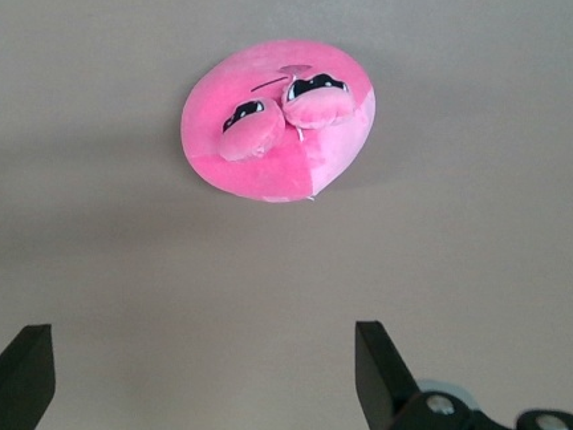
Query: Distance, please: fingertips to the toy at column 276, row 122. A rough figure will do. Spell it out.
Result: Twenty-four centimetres.
